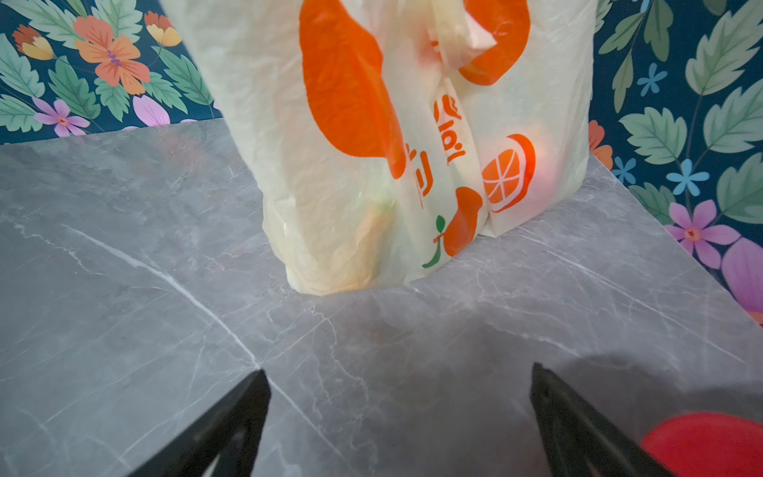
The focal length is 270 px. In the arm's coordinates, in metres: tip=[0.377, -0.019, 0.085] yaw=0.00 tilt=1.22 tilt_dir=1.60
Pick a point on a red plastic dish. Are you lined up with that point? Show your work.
Red plastic dish: pixel (701, 441)
Spot straight below the gripper: (405, 424)
Gap right in the picture ≈ 0.112 m
Gap up in the picture ≈ -0.015 m
Picture right, in the arm's axes = (cos(yaw), sin(yaw)) = (cos(0.00), sin(0.00)) = (1.000, 0.000)
Picture up, in the arm's axes = (-sin(yaw), cos(yaw)) = (0.000, 1.000)
Move = gap right * picture right + gap up * picture up = 0.112 * (1.000, 0.000) + (-0.015) * (0.000, 1.000) = (0.112, -0.015) m
Goal = tip + move = (0.377, -0.019) + (0.112, -0.015) = (0.489, -0.034) m
Distance to move = sqrt(0.112^2 + (-0.015)^2) = 0.113 m
Lined up (within 0.02 m)? 0.113 >= 0.02, so no
